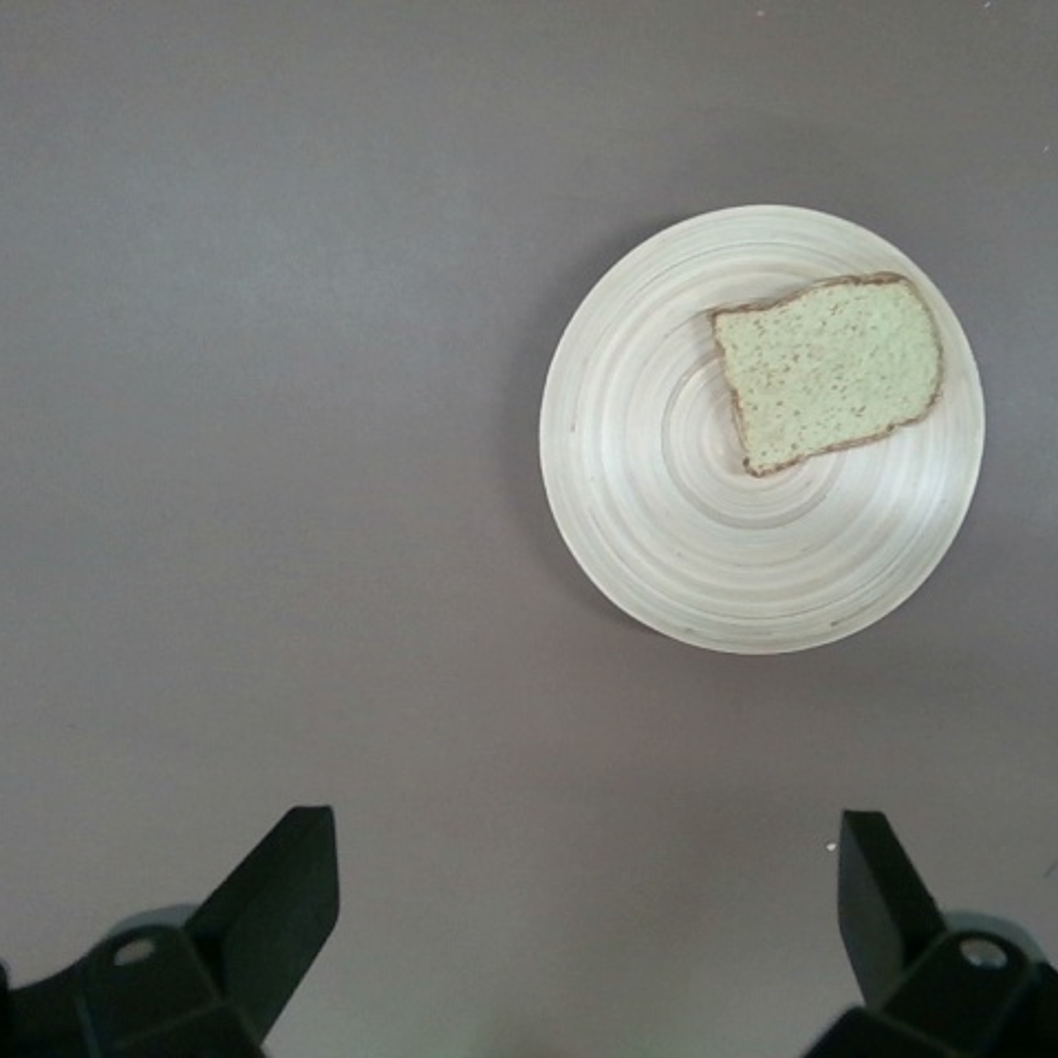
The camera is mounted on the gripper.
Which side should I shove the plate seen at [730, 560] from, left or right, so it slides out of the frame across the more distant side edge?
right

For someone standing in front of the camera and facing it, is the plate seen at [730, 560] to their left or right?
left

